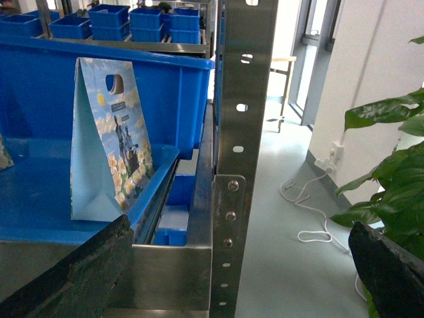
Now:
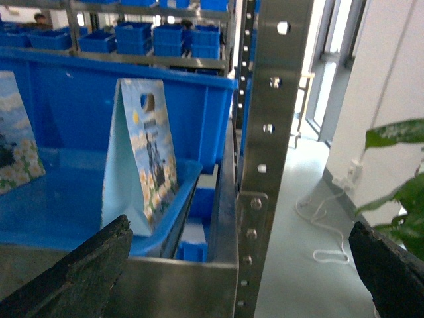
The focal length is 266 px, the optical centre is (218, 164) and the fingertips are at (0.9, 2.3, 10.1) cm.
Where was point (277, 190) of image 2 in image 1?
[254, 171]
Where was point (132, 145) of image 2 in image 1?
[98, 128]
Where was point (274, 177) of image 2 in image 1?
[250, 159]
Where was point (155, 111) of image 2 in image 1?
[124, 93]
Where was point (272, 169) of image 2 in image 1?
[248, 150]
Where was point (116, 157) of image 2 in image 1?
[81, 142]
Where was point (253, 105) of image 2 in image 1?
[225, 83]
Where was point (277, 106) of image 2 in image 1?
[250, 84]
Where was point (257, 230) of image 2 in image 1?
[235, 212]
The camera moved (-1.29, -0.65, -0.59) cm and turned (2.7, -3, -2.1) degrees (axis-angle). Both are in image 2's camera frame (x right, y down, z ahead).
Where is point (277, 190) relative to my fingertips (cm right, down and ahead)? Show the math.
Same point in image 1: (254, 171)
Lens distortion: small
Without the rotation = (254, 171) rotated by (-2.7, 3, 2.1) degrees = (268, 185)
Shift in x = 268 - 277 = -9 px, too small to triangulate
Depth by eye ≈ 32.3 cm
Right of the camera = (x - centre x) * depth / focal length = (277 - 218) * 32.3 / 266 = 7.2 cm
Down from the camera = (y - centre y) * depth / focal length = (190 - 164) * 32.3 / 266 = 3.2 cm
From the fingertips = (right, down, depth) - fingertips = (7.2, 3.2, 32.3) - (0.9, 2.3, 10.1) = (6.3, 0.9, 22.2) cm
Between the fingers? no
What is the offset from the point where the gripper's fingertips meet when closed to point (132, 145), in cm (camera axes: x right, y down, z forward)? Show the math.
Same point in image 1: (98, 128)
Lens distortion: small
Without the rotation = (98, 128) rotated by (-2.7, 3, 2.1) degrees = (116, 137)
Shift in x = 116 - 132 = -16 px
Pixels from centre = 116 - 218 = -102 px
Depth = (focal length * move right - pixels from centre * move ahead) / shift = (266 * (-1.29) - (-102) * (-0.59)) / (-16) = (-343.14 - 60.18) / (-16) = -403.32 / (-16) = 25.2 cm
Right of the camera = (x - centre x) * depth / focal length = (132 - 218) * 25.2 / 266 = -8.1 cm
Down from the camera = (y - centre y) * depth / focal length = (145 - 164) * 25.2 / 266 = -1.8 cm
From the fingertips = (right, down, depth) - fingertips = (-8.1, -1.8, 25.2) - (0.9, 2.3, 10.1) = (-9.0, -4.1, 15.1) cm
Between the fingers? no
